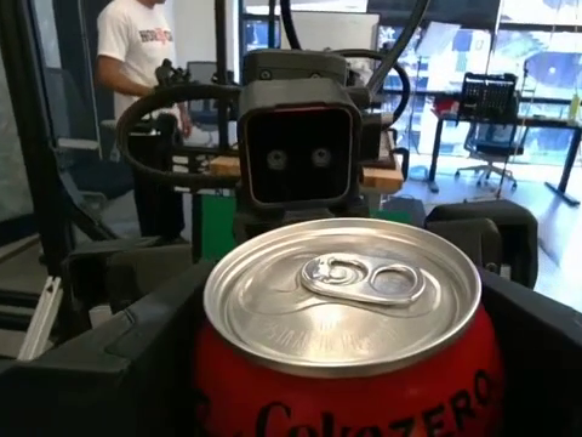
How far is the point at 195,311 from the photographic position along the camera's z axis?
84mm

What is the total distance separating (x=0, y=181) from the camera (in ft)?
7.858

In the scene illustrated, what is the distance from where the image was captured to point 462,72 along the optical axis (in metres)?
3.661

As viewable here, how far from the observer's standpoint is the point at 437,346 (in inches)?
2.57

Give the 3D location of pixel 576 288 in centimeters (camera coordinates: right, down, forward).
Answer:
(178.3, 43.6, 235.5)

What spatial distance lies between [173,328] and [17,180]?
9.615 feet

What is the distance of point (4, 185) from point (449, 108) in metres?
3.622

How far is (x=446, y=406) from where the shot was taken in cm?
6.5

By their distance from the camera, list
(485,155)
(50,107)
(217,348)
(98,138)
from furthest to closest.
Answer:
(485,155) > (98,138) > (50,107) > (217,348)

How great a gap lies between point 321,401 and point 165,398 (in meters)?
0.030

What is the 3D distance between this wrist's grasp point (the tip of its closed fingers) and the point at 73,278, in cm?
10.8

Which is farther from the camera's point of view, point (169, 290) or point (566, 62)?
point (566, 62)

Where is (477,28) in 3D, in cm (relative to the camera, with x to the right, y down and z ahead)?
(172.9, -176.1, 352.7)

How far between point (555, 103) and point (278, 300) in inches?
177.80

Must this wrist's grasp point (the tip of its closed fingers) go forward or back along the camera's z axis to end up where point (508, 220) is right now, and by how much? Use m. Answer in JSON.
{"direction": "forward", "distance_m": 0.046}

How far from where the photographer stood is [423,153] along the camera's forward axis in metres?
4.075

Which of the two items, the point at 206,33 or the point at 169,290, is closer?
the point at 169,290

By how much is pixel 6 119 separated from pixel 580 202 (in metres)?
4.717

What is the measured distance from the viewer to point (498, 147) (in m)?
3.791

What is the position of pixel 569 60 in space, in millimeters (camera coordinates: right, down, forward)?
(2642, -1501, 3559)

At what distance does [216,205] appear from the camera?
1.690 m

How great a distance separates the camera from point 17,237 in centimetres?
253.8

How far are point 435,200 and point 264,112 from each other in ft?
11.777

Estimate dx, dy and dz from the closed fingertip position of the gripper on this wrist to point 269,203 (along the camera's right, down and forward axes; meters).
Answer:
(-0.024, -0.024, 0.065)

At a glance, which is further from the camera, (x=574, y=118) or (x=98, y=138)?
(x=574, y=118)

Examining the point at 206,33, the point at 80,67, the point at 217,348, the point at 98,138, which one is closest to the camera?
the point at 217,348

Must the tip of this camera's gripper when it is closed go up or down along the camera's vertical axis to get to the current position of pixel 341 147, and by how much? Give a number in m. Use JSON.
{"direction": "up", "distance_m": 0.047}
